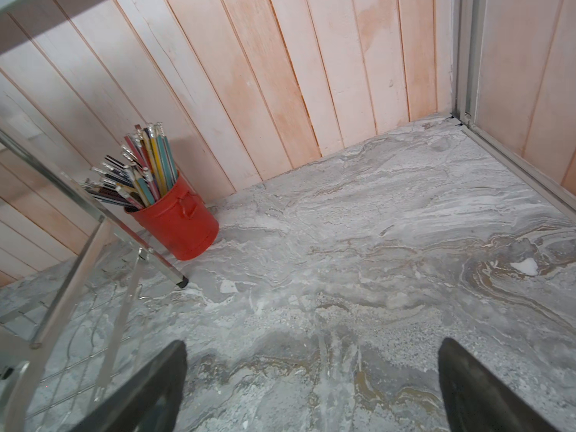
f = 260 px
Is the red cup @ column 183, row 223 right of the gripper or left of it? The answer is left.
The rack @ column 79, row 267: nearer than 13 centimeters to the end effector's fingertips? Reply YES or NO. NO
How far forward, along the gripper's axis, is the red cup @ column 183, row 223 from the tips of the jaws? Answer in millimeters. The red cup @ column 183, row 223: 294 millimeters.
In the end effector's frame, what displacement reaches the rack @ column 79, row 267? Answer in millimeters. Go 223 millimeters left, 76 millimeters down and 140 millimeters forward.
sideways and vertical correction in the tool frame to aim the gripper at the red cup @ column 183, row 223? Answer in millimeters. Move 198 millimeters left and 119 millimeters down.
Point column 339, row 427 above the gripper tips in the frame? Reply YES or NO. NO.
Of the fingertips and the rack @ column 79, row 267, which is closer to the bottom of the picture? The fingertips are closer to the bottom edge than the rack @ column 79, row 267.
